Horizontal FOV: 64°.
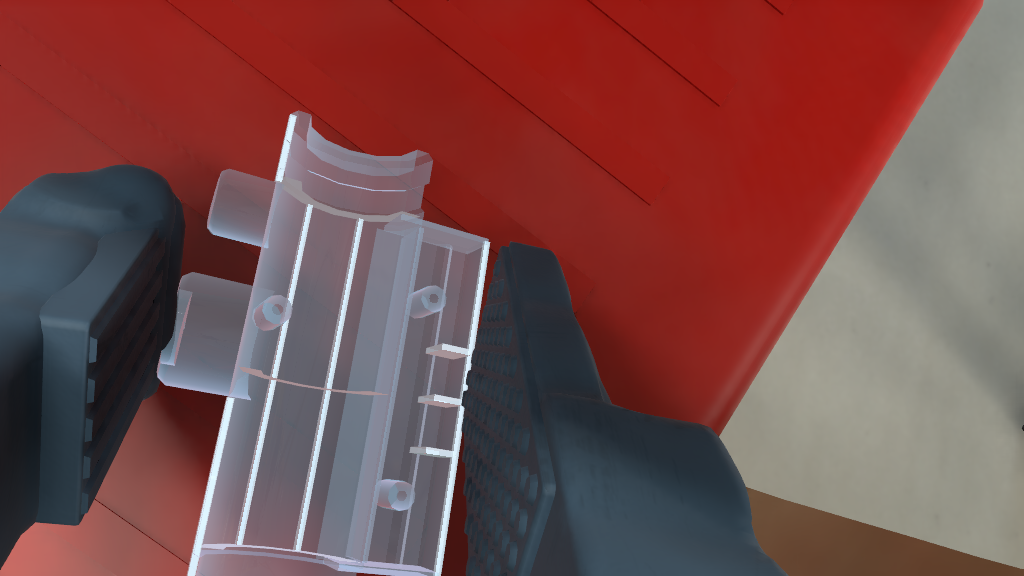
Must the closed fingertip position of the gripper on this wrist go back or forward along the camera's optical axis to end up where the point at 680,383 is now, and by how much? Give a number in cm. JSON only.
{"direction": "forward", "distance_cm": 3.1}

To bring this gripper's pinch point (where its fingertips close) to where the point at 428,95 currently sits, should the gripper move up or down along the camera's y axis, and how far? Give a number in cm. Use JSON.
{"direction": "up", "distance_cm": 4.7}

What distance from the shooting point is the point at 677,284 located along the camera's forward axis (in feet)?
0.586

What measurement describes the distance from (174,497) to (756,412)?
1.906 feet

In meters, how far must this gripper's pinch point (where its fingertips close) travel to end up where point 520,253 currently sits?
0.018

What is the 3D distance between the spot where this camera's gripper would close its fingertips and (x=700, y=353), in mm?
58

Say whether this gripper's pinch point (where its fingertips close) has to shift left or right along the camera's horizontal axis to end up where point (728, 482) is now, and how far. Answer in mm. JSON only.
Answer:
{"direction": "right", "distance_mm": 28}

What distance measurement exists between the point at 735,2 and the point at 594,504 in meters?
0.154

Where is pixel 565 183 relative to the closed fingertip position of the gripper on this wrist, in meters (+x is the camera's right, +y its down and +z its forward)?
(0.018, -0.029, 0.032)

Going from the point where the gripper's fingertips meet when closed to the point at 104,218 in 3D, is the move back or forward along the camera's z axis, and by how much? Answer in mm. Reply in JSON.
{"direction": "back", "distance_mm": 35}

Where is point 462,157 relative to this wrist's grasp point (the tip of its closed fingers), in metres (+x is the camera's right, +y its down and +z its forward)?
(-0.004, -0.033, 0.028)

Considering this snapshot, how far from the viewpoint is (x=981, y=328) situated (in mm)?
725

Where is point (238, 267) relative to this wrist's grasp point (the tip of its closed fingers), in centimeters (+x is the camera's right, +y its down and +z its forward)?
(-4.7, -1.0, 1.5)

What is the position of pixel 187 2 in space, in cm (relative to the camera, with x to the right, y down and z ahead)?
(-6.5, -5.7, 16.4)

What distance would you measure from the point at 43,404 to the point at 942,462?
74.8 centimetres

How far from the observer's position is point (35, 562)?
14.4 centimetres

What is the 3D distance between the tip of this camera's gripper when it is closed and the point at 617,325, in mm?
41

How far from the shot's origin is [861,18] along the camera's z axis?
7.88 inches

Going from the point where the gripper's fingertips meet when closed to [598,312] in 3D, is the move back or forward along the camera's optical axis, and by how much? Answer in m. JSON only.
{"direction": "forward", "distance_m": 0.029}

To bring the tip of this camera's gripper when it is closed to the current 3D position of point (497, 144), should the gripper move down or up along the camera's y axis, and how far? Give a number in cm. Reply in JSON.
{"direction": "up", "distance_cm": 3.7}
